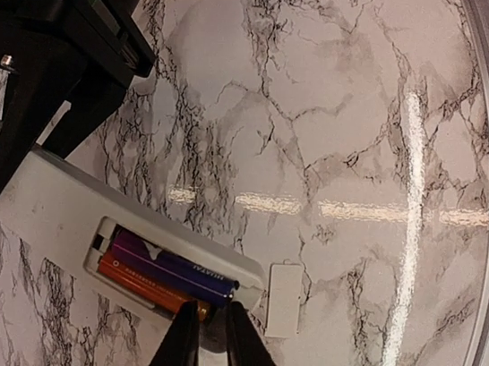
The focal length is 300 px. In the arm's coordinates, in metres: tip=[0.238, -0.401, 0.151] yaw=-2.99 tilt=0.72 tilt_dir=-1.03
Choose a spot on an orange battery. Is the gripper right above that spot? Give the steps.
Orange battery: pixel (164, 296)
Spot straight below the gripper: (214, 312)
Gap right in the picture ≈ -0.016 m
Gap up in the picture ≈ 0.006 m
Picture right, in the arm's axes = (cos(yaw), sin(yaw)) = (cos(-2.99), sin(-2.99)) = (-0.989, -0.151)
Picture up, in the arm's axes = (-sin(yaw), cos(yaw)) = (0.151, -0.989)
Move = gap right · picture right + gap up · picture up = -0.016 · (-0.989, -0.151) + 0.006 · (0.151, -0.989) = (0.017, -0.004) m
New position = tip + move = (0.238, -0.401) + (0.017, -0.004) = (0.255, -0.405) m
Length of the move = √(0.017² + (-0.004)²) = 0.017 m
Lined up (within 0.02 m)? 0.017 < 0.02, so yes
